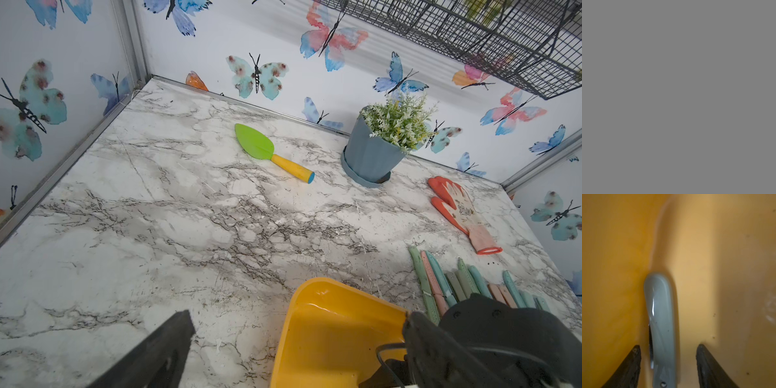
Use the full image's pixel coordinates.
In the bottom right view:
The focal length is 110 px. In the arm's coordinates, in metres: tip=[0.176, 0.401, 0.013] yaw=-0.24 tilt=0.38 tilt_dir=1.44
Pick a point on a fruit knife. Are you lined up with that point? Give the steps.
Fruit knife: at (660, 314)
Where the gripper would land: (666, 352)
Offset right in the picture ≈ -0.005 m
Offset up in the picture ≈ 0.032 m
Picture right, in the arm's axes = (cos(yaw), sin(yaw)) = (cos(-0.24), sin(-0.24)) = (0.971, -0.238)
Picture up, in the arm's axes = (-sin(yaw), cos(yaw)) = (0.238, 0.971)
Move = offset right × picture right + offset up × picture up = -0.005 × (0.971, -0.238) + 0.032 × (0.238, 0.971) = (0.003, 0.032) m
New position = tip + move = (0.176, 0.401) + (0.003, 0.032) = (0.179, 0.433) m
Length of the move = √(0.003² + 0.032²) = 0.032 m
Lined up (within 0.02 m)? 0.032 ≥ 0.02, so no
